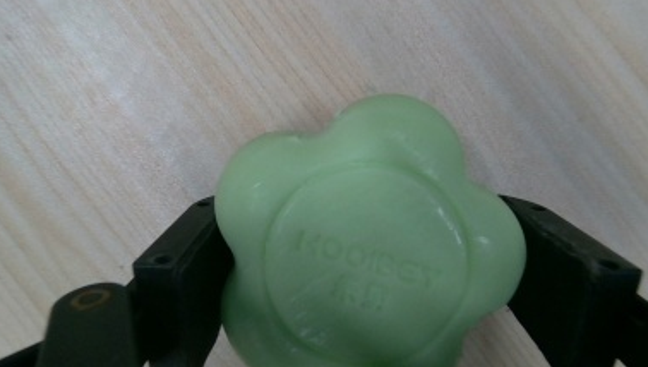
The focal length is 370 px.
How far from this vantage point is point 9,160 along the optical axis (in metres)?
0.102

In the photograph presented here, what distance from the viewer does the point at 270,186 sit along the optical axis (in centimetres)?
6.4

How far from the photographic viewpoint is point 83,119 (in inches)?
3.97

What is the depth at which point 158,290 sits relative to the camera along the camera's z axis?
0.063 metres

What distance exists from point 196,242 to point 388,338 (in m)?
0.039

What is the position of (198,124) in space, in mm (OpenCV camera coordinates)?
(-34, -16, 101)

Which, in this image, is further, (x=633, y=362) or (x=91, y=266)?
(x=91, y=266)

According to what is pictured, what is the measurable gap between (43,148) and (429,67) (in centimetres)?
10.7

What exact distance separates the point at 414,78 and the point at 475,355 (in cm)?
8.2

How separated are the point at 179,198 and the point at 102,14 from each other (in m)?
0.052

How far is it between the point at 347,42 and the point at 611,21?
0.070 metres

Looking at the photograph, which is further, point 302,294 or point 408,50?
point 408,50

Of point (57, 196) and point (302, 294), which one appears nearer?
point (302, 294)

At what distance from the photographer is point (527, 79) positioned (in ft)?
0.328

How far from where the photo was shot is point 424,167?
6.2cm

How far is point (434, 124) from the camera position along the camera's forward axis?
0.211 feet

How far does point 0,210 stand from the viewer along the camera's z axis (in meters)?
0.103

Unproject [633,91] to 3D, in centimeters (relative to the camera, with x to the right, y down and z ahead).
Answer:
(8.4, -2.5, 10.0)

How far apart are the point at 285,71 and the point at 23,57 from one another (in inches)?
2.74

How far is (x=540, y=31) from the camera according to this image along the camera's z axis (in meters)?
0.099

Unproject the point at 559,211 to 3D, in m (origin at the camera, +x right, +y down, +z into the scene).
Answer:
(0.066, 0.008, 0.104)
